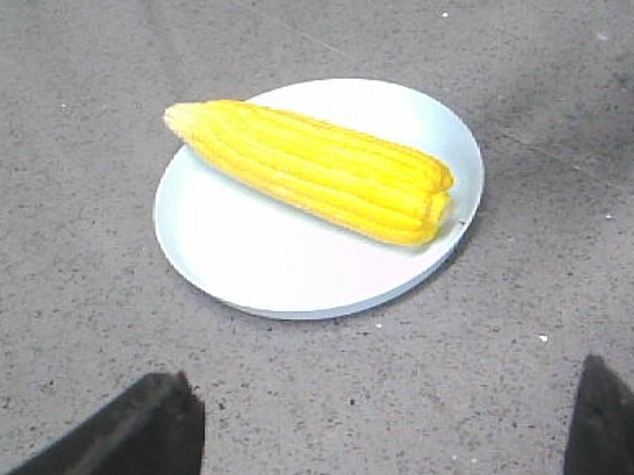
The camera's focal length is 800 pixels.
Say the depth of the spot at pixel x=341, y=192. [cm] 41.2 cm
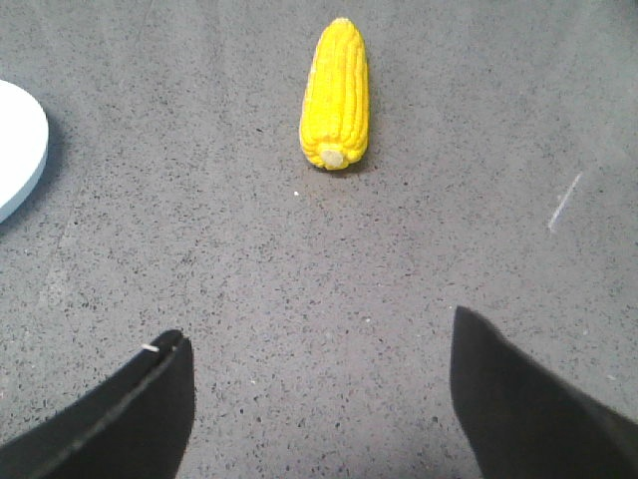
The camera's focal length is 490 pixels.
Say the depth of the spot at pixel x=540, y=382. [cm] 8.5 cm
